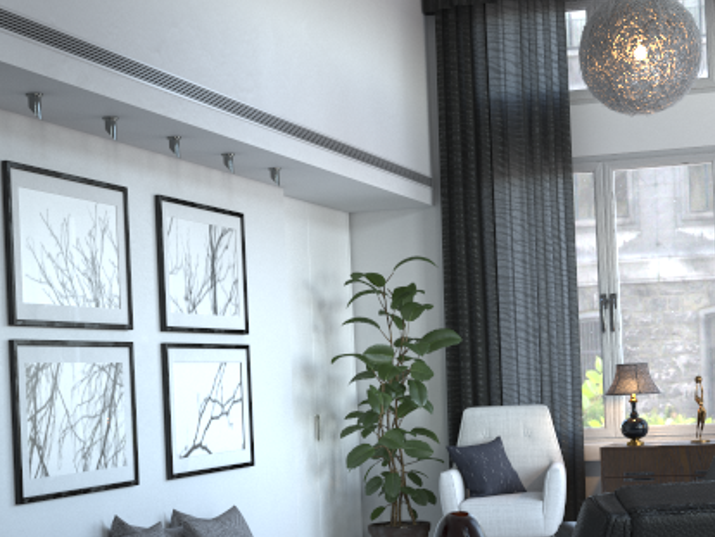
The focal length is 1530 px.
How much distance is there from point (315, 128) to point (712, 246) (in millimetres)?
2319

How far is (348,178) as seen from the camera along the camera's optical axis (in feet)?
22.7

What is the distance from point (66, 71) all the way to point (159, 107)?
0.59 m

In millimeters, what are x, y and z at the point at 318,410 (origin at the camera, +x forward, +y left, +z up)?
(7684, 193, -712)

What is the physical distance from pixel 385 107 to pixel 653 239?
154cm

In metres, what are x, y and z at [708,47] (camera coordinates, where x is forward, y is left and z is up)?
(7.69, -1.77, 1.11)

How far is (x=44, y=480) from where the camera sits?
16.4 feet

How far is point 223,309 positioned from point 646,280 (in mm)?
2437

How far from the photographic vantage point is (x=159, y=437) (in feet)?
19.1

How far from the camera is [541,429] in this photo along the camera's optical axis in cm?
760

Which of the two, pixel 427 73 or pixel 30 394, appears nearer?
pixel 30 394

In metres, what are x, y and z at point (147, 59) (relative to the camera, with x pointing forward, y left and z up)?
(5.10, 0.68, 0.68)

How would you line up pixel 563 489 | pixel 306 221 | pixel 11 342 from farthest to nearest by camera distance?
pixel 306 221 → pixel 563 489 → pixel 11 342

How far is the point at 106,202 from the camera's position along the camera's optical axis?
5.54 m

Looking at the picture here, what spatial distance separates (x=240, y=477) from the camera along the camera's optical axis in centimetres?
649

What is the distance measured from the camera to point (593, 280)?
309 inches

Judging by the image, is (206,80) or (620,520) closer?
(620,520)

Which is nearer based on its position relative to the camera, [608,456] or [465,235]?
[608,456]

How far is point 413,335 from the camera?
8.13 meters

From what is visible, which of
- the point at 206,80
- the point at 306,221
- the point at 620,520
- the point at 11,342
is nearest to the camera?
the point at 620,520

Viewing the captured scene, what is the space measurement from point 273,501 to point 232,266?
1.09m

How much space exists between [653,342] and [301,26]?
256 centimetres

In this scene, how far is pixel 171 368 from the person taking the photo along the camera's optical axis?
19.4 feet
